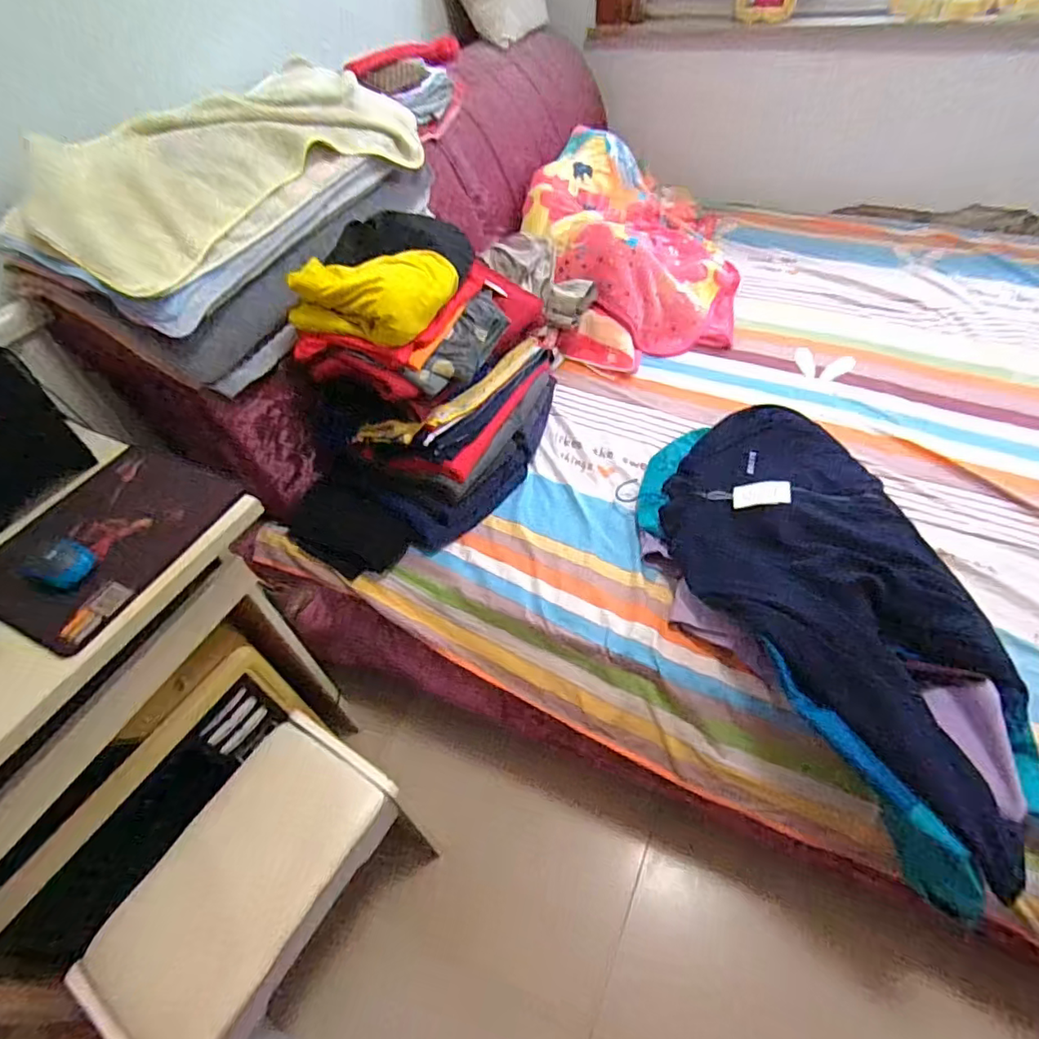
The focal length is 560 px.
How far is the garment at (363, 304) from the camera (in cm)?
96.4
